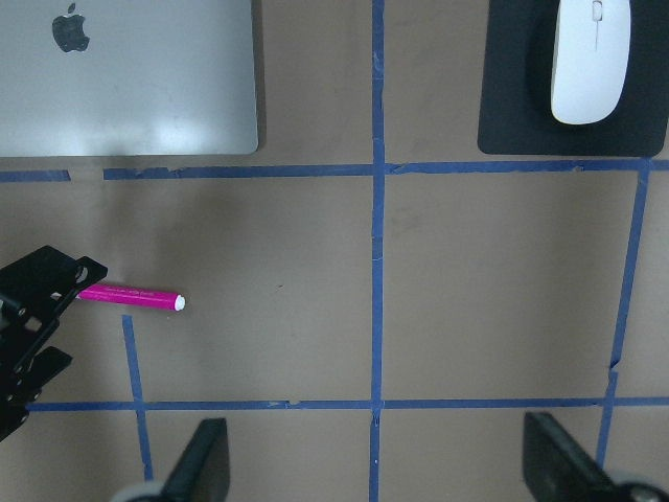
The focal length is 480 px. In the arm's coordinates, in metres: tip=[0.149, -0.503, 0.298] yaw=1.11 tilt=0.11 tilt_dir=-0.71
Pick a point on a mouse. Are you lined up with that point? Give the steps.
Mouse: pixel (593, 28)
Where the gripper would land: (359, 248)
Error right in the picture: about 0.187 m
Error up in the picture: about 0.182 m
Picture right, in the arm's axes = (cos(yaw), sin(yaw)) = (cos(1.11), sin(1.11)) = (0.445, 0.896)
Picture up, in the arm's axes = (-sin(yaw), cos(yaw)) = (-0.896, 0.445)
Move = error right * picture right + error up * picture up = 0.187 * (0.445, 0.896) + 0.182 * (-0.896, 0.445) = (-0.080, 0.249) m
Target = tip + move = (0.149, -0.503) + (-0.080, 0.249) = (0.069, -0.254) m
Distance to move = sqrt((-0.080)^2 + 0.249^2) = 0.262 m
Lined up (within 0.02 m)? 0.262 >= 0.02, so no
